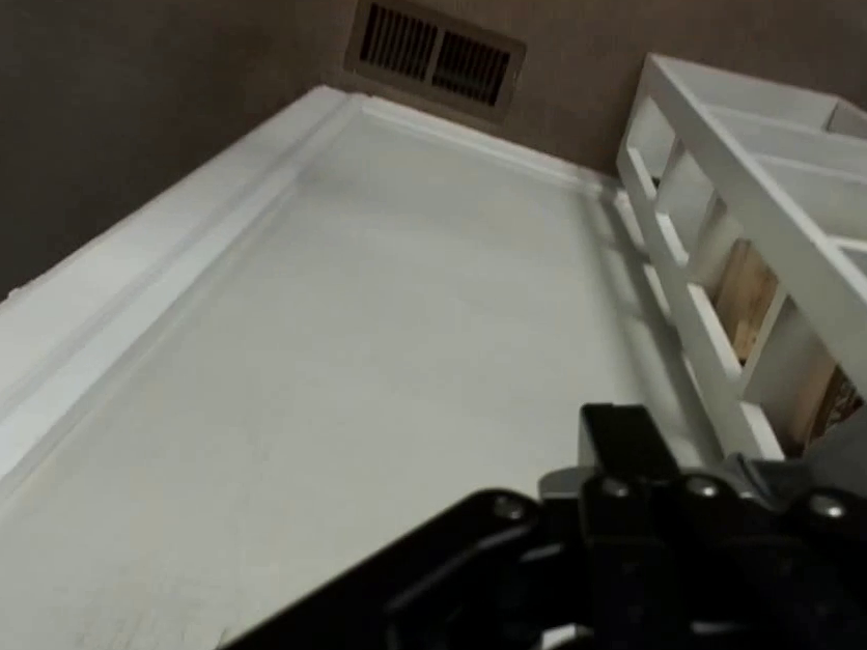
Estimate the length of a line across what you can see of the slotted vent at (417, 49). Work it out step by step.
Actual size ≈ 28.1 cm
Opposite edges: (354, 27), (513, 84)
Size in the image = sqrt((513 - 354)^2 + (84 - 27)^2) = 169 px
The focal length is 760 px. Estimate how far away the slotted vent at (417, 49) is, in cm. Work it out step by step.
Distance = focal length * actual size / size in the image = 760 * 28.1 / 169 = 126.4 cm
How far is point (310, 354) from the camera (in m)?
0.572
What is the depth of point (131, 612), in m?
0.340
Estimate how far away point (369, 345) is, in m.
0.610
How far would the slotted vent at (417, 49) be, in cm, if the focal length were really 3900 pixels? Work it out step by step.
Distance = focal length * actual size / size in the image = 3900 * 28.1 / 169 = 648.5 cm
